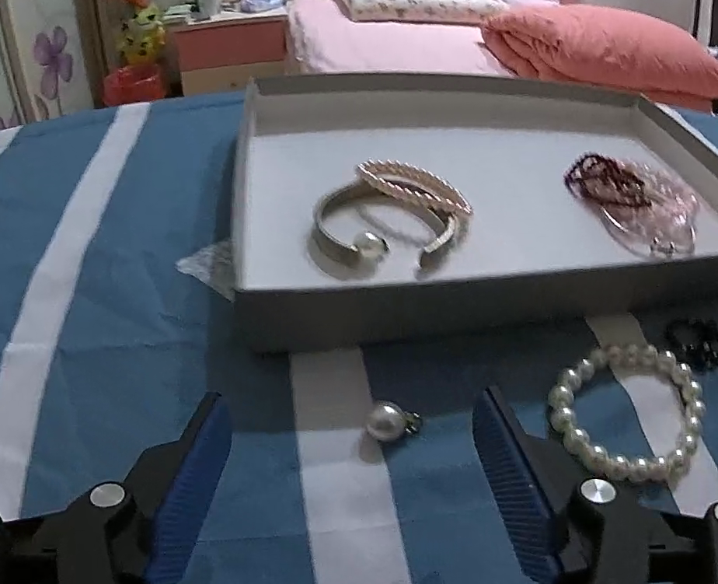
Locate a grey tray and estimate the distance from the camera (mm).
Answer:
(510, 308), 181 mm

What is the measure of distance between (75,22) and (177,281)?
2.000m

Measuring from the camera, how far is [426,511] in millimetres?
140

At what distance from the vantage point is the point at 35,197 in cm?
25.3

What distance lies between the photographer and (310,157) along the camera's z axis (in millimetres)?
284

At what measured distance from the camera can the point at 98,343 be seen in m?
0.179

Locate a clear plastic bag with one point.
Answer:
[207, 261]

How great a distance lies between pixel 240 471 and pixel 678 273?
0.661 ft

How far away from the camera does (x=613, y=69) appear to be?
104.1 cm

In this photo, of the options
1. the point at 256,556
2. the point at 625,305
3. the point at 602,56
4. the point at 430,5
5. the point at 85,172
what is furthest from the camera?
the point at 430,5

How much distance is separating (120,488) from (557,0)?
250.8cm

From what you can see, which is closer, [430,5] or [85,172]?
[85,172]

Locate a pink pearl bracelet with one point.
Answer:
[416,187]

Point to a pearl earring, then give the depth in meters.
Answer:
(387, 420), 0.157 meters

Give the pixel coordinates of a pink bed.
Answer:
[431,35]

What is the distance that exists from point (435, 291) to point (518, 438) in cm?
8.1

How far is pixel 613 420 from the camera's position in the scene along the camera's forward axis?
0.535 feet

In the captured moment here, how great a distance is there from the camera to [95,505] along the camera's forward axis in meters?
0.067

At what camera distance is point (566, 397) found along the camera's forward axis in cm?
16.3

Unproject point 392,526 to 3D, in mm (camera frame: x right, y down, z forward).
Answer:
(11, 73, 136)

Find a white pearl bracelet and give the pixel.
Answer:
(558, 401)

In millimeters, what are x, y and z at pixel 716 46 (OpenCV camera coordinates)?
(1992, -1337, 1843)

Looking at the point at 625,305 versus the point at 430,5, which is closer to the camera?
the point at 625,305
